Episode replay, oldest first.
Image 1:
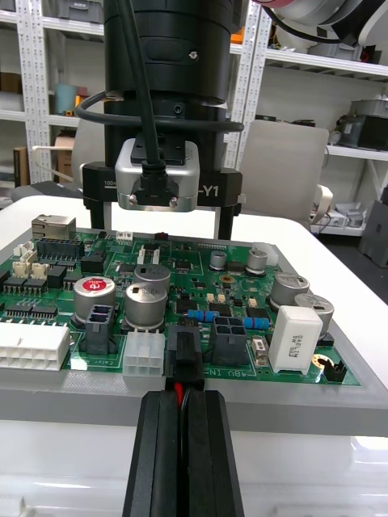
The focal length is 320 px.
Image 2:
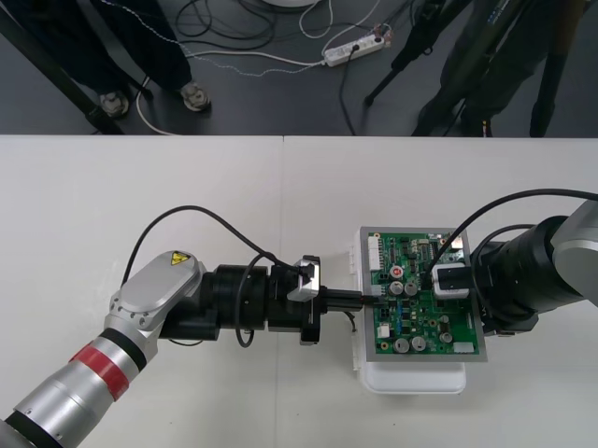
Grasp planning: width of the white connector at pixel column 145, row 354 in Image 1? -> 1.4 cm
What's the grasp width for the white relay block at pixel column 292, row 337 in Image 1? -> 1.6 cm
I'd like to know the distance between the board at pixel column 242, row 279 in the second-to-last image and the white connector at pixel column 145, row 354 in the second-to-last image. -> 9.1 cm
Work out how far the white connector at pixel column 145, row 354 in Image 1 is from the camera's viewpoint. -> 11.3 cm
